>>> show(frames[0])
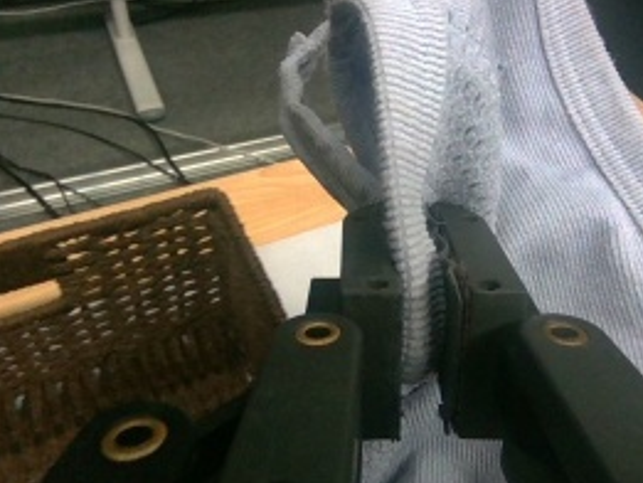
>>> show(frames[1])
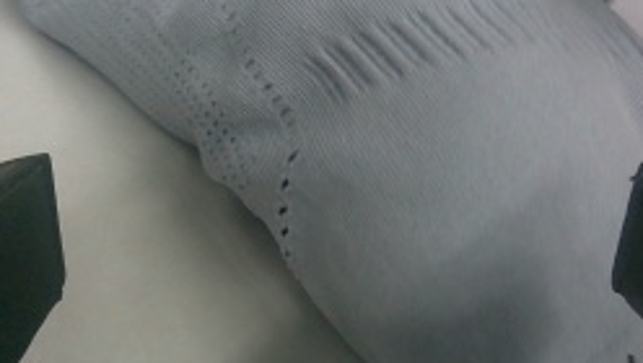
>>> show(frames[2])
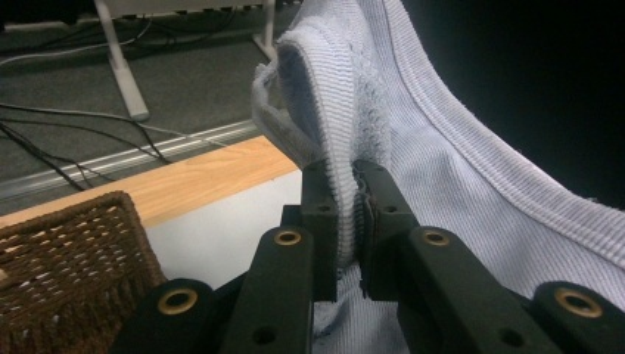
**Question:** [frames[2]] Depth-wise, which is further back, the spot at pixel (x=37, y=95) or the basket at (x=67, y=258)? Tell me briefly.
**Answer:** I'd go with the spot at pixel (x=37, y=95).

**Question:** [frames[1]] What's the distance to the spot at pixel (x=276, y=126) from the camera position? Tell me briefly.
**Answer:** 14.3 cm, roughly.

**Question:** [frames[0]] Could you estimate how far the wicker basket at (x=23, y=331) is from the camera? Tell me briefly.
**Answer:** 28.8 cm from the camera.

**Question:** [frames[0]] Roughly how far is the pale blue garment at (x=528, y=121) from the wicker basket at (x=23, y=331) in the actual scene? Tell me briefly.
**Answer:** The distance is about 26.6 cm.

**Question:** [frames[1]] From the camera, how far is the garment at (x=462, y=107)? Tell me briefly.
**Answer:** It's about 12.1 cm away.

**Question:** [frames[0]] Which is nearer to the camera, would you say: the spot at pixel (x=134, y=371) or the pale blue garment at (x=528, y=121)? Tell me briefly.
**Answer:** The pale blue garment at (x=528, y=121), it seems.

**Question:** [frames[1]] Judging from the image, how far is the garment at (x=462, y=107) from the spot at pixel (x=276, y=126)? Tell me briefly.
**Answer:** Straight line: 4.7 cm.

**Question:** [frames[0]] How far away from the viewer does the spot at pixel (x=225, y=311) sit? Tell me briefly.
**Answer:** It's 34.2 cm away.

